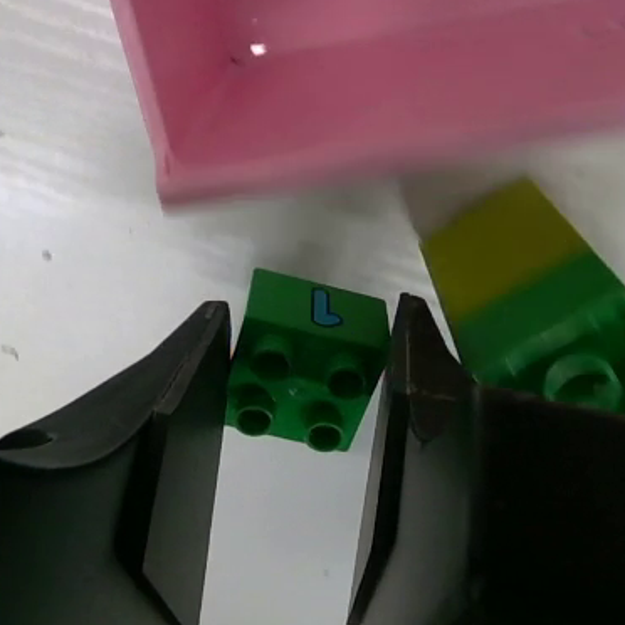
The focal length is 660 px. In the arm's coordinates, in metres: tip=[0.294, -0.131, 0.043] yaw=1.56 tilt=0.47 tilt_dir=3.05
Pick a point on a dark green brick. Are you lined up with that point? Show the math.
Dark green brick: at (309, 353)
Where the gripper would land: (270, 320)
Offset right in the picture ≈ 0.008 m
Offset up in the picture ≈ 0.000 m
Picture right, in the arm's axes = (cos(yaw), sin(yaw)) = (cos(1.56), sin(1.56)) = (0.011, 1.000)
Picture up, in the arm's axes = (-sin(yaw), cos(yaw)) = (-1.000, 0.011)
Move = offset right × picture right + offset up × picture up = 0.008 × (0.011, 1.000) + 0.000 × (-1.000, 0.011) = (0.000, 0.008) m
Target = tip + move = (0.294, -0.131) + (0.000, 0.008) = (0.294, -0.123) m
Length of the move = √(0.000² + 0.008²) = 0.008 m
Lined up (within 0.02 m)? 0.008 < 0.02, so yes
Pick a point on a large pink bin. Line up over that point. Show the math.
Large pink bin: at (340, 5)
Where the gripper would land: (270, 320)
Offset right in the picture ≈ 0.016 m
Offset up in the picture ≈ 0.065 m
Picture right, in the arm's axes = (cos(yaw), sin(yaw)) = (cos(1.56), sin(1.56)) = (0.011, 1.000)
Picture up, in the arm's axes = (-sin(yaw), cos(yaw)) = (-1.000, 0.011)
Move = offset right × picture right + offset up × picture up = 0.016 × (0.011, 1.000) + 0.065 × (-1.000, 0.011) = (-0.065, 0.017) m
Target = tip + move = (0.294, -0.131) + (-0.065, 0.017) = (0.229, -0.114) m
Length of the move = √((-0.065)² + 0.017²) = 0.067 m
Lined up to begin with (within 0.02 m)? 0.067 ≥ 0.02, so no
